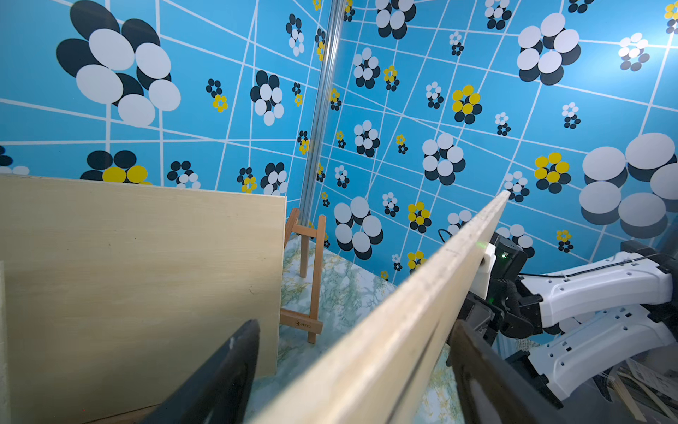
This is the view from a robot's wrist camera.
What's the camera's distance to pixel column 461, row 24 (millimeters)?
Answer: 678 millimeters
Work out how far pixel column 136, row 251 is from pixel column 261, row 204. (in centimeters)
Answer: 19.2 centimeters
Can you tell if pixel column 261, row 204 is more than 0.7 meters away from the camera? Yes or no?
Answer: no
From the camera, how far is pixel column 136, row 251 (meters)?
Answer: 0.361 meters
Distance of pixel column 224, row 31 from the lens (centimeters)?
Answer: 53.7 centimeters
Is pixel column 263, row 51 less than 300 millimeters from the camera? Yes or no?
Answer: no
